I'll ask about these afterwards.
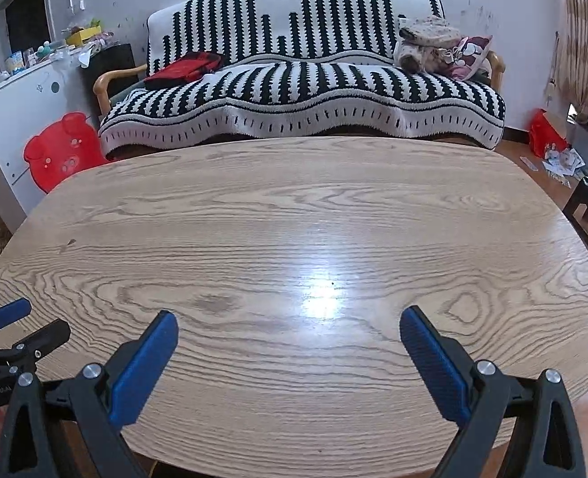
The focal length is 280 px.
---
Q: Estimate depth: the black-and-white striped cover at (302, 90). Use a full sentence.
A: The black-and-white striped cover at (302, 90) is at a depth of 79.5 cm.
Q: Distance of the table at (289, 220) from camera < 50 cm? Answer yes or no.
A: Yes
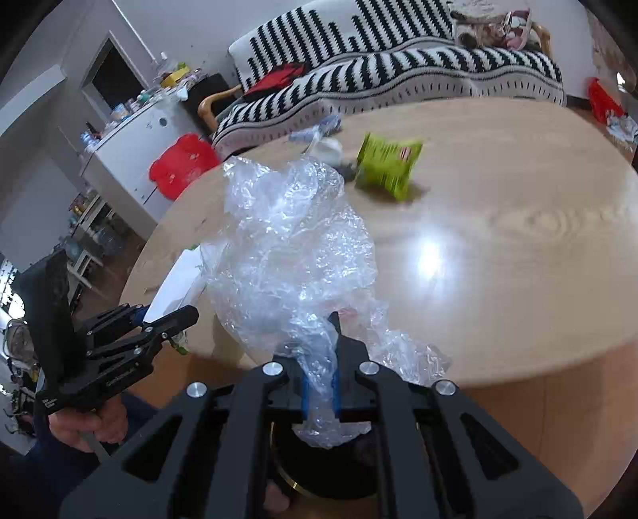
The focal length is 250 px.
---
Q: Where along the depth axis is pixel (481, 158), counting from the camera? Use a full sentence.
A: In this image, the depth of pixel (481, 158) is roughly 26.2 cm.
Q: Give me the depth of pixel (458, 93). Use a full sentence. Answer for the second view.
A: The estimated depth of pixel (458, 93) from the camera is 61.2 cm.
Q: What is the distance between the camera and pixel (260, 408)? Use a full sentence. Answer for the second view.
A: Measured from the camera, pixel (260, 408) is 6.0 cm away.
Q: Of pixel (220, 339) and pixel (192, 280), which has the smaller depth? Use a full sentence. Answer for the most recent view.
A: In the depth comparison of pixel (220, 339) and pixel (192, 280), the closer one is pixel (192, 280).
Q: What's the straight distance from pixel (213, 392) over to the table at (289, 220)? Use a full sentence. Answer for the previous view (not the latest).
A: Taking depth into account, pixel (213, 392) and the table at (289, 220) are 22.3 cm apart.
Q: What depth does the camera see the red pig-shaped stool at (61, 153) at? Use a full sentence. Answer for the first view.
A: As far as I can tell, the red pig-shaped stool at (61, 153) is 75.1 cm from the camera.
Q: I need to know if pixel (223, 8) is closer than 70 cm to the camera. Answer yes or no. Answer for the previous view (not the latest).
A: No
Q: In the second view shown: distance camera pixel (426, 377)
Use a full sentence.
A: The z-distance from the camera to pixel (426, 377) is 11.9 cm.
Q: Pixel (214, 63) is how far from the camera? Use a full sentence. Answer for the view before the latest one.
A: The image puts pixel (214, 63) at a depth of 101.5 cm.
